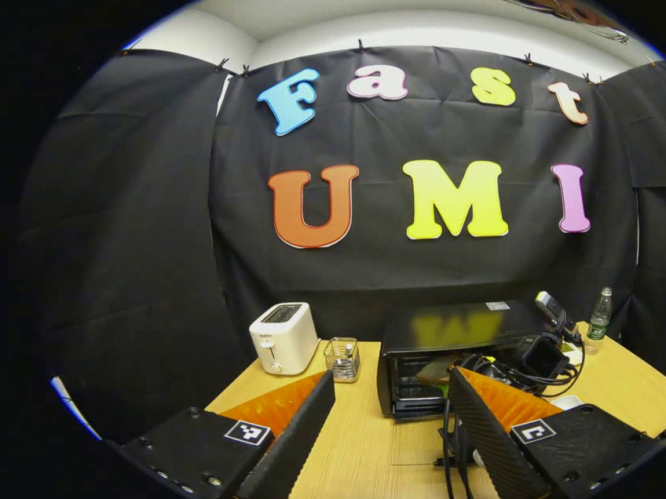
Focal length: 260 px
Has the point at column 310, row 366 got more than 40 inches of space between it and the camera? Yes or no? No
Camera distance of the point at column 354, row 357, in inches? 20.5 inches
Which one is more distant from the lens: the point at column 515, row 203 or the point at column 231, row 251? The point at column 231, row 251
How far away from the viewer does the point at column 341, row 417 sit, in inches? 15.0 inches
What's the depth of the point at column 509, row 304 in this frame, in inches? 16.7 inches
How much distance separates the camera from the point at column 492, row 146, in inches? 24.8 inches
